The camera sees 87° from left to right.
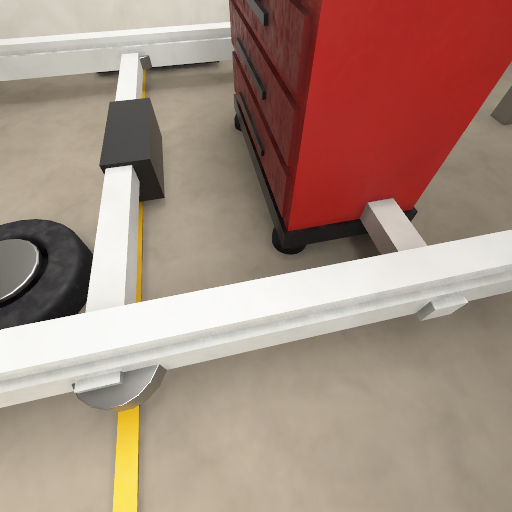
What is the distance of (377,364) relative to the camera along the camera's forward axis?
1.04 meters

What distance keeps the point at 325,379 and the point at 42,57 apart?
275.8 centimetres

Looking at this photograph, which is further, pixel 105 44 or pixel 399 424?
pixel 105 44

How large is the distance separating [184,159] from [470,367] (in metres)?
1.81

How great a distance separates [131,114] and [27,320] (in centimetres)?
115.2

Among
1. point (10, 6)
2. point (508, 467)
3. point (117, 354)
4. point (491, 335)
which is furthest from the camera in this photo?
point (10, 6)

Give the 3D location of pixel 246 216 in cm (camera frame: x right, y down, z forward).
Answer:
(-5.2, -21.6, 147.3)

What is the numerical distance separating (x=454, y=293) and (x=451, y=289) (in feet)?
0.07

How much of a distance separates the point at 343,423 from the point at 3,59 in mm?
3013

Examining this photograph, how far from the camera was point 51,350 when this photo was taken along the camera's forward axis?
70.0cm

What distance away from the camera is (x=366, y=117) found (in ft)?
2.65

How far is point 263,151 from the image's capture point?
48.38 inches

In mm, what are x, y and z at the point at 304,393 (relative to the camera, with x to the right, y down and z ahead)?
(177, 502, 984)

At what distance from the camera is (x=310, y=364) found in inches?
40.98

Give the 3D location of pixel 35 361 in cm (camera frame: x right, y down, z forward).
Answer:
(-55.9, 26.8, 68.5)

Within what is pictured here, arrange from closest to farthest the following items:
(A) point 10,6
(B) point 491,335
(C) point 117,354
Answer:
(C) point 117,354 < (B) point 491,335 < (A) point 10,6

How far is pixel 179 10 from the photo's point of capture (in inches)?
103.37

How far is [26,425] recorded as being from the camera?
0.93m

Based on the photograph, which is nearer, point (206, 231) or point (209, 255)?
point (209, 255)

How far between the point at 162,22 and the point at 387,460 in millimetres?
3726

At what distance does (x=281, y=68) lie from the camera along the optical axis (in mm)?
822

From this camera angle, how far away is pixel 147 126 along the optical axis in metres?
1.43

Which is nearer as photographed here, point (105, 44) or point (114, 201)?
point (114, 201)
